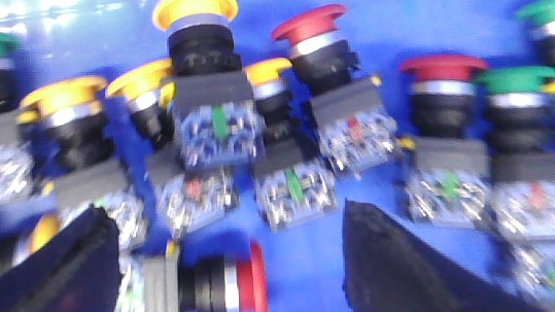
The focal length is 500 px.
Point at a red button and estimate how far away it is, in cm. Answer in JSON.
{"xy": [311, 23], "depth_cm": 23.4}
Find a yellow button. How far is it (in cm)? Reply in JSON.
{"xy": [189, 1], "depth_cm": 21.7}
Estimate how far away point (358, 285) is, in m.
0.109
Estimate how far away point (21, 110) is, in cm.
22.6
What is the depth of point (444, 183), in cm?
22.8
